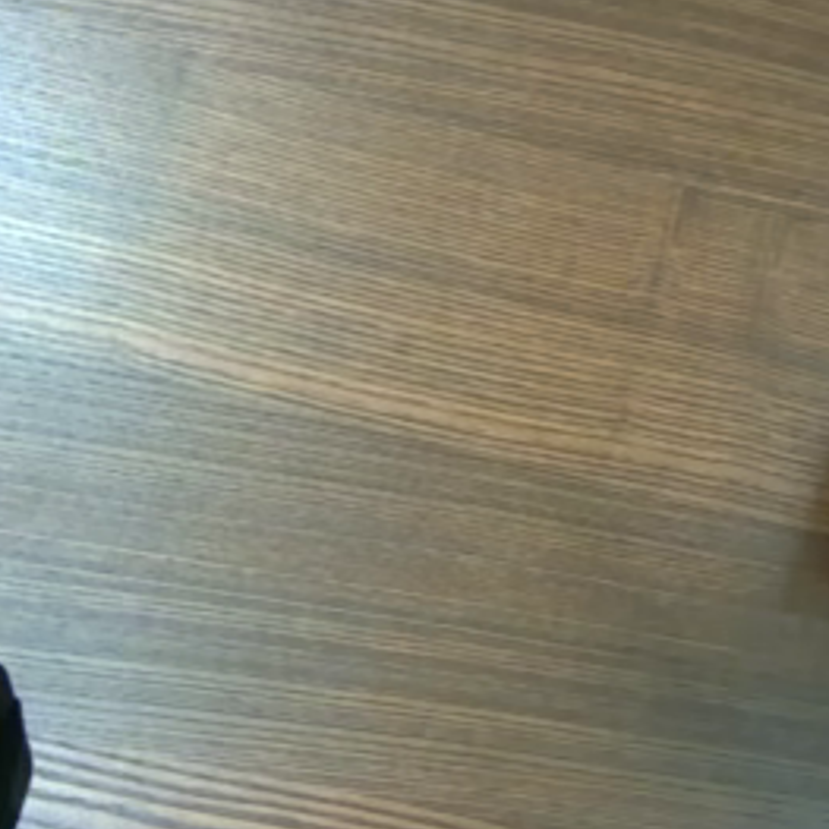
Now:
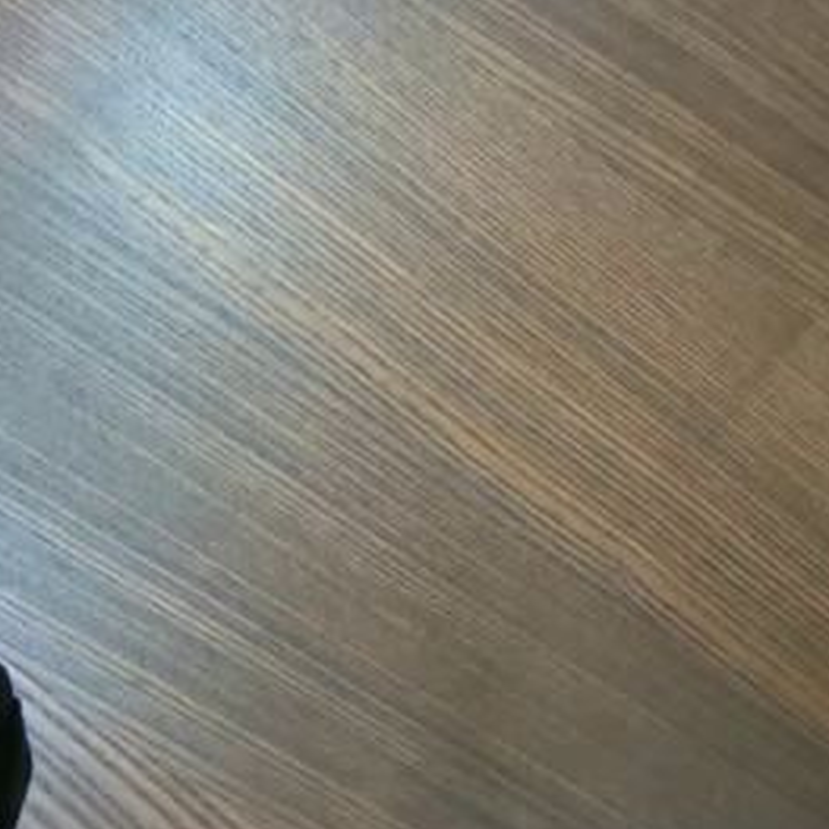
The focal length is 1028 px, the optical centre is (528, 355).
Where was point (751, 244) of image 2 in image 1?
[108, 8]
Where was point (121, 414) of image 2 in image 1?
out of view
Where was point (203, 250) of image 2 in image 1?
out of view
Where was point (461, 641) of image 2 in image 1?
[1, 469]
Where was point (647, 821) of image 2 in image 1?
[245, 558]
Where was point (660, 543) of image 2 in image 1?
[143, 310]
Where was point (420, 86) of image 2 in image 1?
out of view
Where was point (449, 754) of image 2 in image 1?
[36, 572]
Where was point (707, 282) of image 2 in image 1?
[82, 59]
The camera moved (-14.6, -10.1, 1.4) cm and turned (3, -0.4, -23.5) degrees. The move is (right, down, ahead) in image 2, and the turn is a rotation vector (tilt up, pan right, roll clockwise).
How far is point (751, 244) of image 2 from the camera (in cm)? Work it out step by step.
Match in image 1: (108, 8)
Lens distortion: small
Corrected for the turn = (108, 8) rotated by (-3, 0.4, 23.5) degrees = (283, -67)
Parallax in x = 283 - 751 = -468 px
Pixels from centre = 283 - 528 = -245 px
Depth = (focal length * move right - pixels from centre * move ahead) / parallax = (1028 * (-14.6) - (-245) * 1.4) / (-468) = (-15008.8 - (-343)) / (-468) = -14665.8 / (-468) = 31.3 cm
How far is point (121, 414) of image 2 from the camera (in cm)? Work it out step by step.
Match in image 1: out of view, so can't triangulate
Estimated depth ~ 29.4 cm
